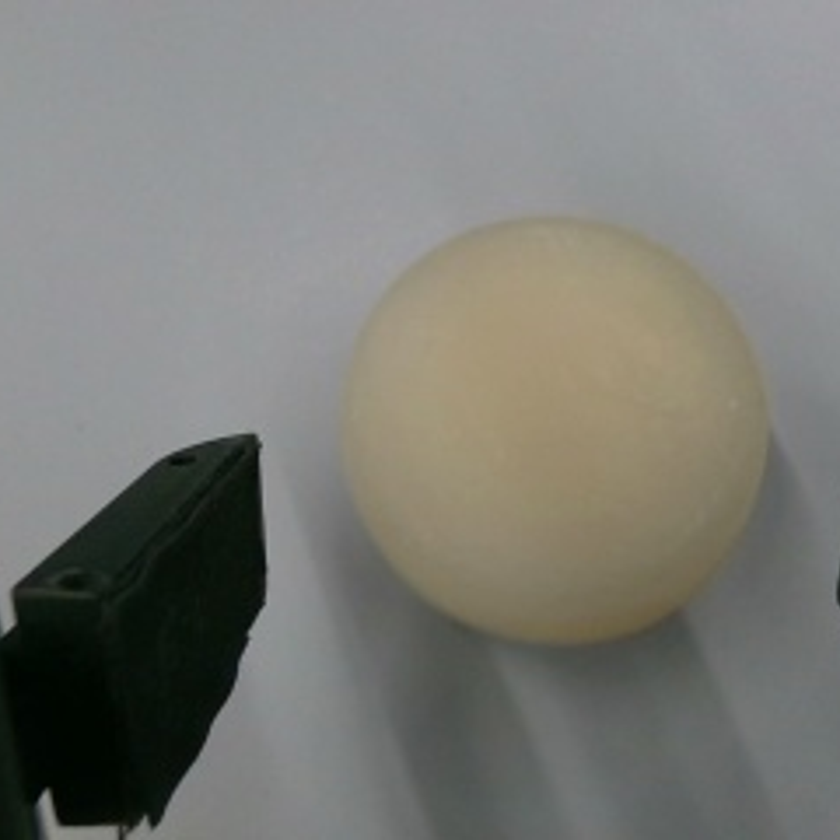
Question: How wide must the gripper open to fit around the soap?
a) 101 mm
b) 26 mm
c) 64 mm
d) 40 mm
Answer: c)

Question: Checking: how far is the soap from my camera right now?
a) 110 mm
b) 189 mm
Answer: a)

